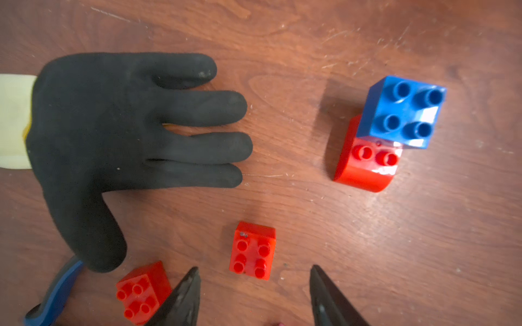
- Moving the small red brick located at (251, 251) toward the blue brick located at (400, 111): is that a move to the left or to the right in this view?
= right
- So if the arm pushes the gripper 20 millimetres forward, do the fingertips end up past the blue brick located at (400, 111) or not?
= No
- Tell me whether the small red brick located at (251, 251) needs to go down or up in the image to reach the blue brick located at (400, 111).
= up
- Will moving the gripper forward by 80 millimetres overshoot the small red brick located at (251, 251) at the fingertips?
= Yes
